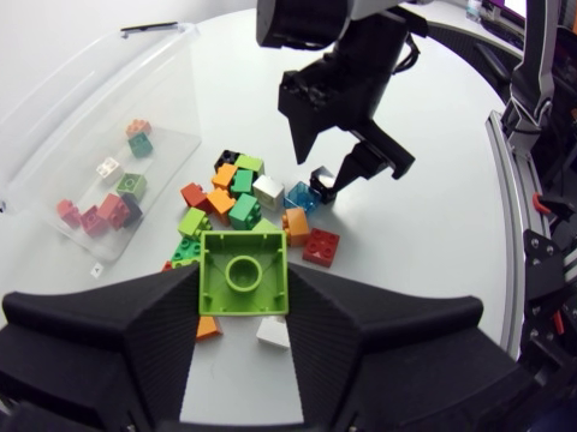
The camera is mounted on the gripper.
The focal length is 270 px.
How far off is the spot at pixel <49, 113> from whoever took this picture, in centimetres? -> 23.5 cm.
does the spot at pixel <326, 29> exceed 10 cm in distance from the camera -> Yes.
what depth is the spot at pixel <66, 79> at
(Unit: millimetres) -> 241 mm.
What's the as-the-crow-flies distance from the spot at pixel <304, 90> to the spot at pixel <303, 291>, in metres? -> 0.157 m.
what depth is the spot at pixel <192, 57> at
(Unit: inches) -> 21.4 in.
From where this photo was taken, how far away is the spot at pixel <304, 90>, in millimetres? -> 185 mm.
